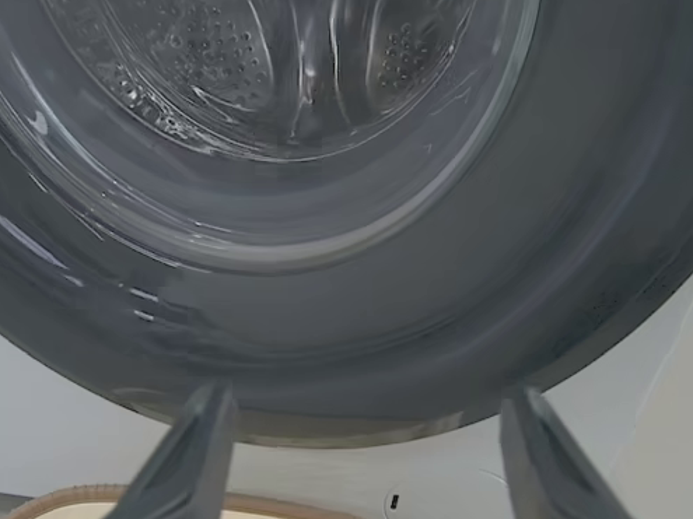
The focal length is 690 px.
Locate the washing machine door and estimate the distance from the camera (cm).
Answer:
[311, 279], 40.0 cm

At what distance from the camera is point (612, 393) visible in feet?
1.506

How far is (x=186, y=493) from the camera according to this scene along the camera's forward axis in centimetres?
8.9

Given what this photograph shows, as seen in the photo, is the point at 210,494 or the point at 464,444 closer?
the point at 210,494

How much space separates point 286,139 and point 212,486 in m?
0.338

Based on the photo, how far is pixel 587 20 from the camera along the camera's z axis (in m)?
0.312

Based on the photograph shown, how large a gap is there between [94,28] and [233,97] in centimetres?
8.5

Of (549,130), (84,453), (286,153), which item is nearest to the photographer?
(549,130)

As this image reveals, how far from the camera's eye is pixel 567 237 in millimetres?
358

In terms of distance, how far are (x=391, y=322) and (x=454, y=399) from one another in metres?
0.058

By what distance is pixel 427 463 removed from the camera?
51.5 cm

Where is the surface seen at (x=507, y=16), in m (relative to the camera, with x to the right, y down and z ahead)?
(0.077, -0.116, 0.335)

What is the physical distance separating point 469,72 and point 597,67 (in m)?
0.066

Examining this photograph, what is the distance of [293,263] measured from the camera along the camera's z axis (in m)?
0.403

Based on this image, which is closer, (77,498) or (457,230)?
(457,230)

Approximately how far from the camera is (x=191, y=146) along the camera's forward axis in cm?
42.6

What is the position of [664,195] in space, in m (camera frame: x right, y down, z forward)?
(0.153, -0.030, 0.329)

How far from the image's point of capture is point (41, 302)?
42.3cm
